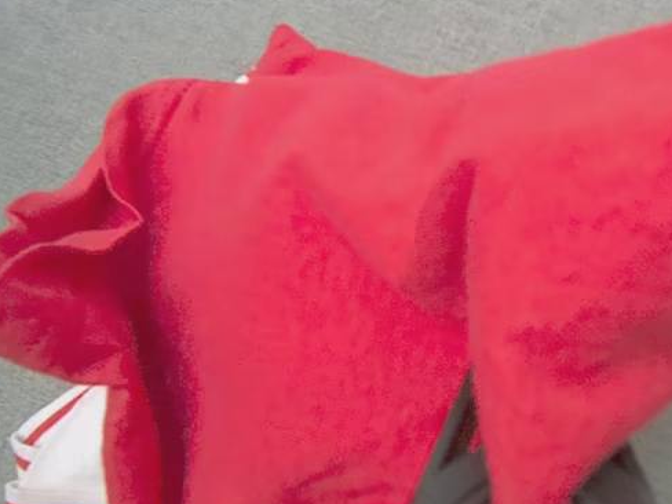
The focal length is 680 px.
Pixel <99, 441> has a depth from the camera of 19.9cm.
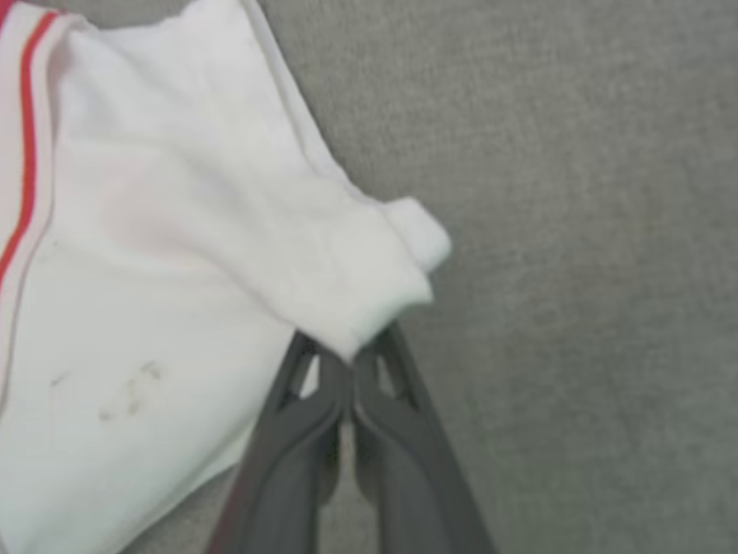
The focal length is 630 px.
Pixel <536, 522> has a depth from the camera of 13.3cm.
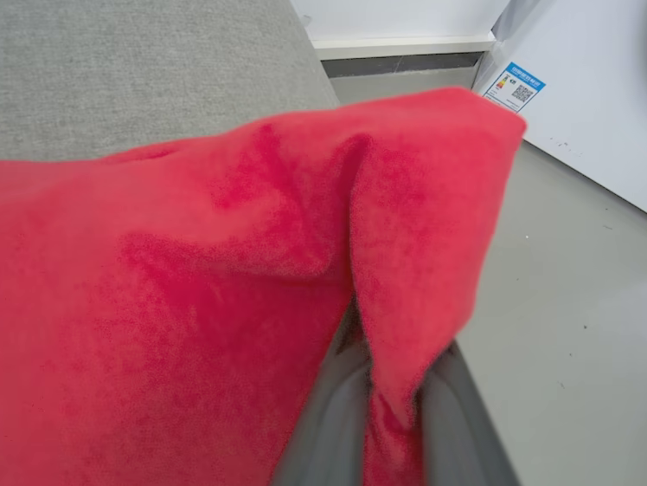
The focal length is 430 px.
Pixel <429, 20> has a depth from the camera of 62.7cm.
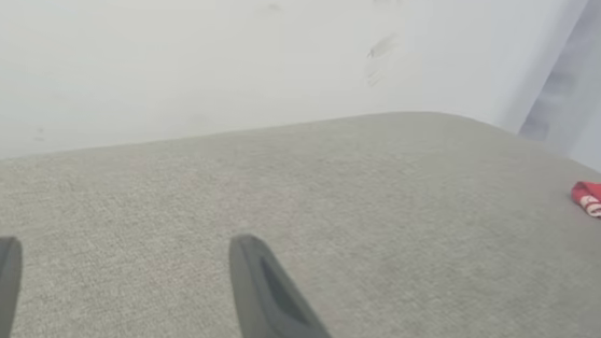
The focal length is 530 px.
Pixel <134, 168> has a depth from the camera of 34.0cm.
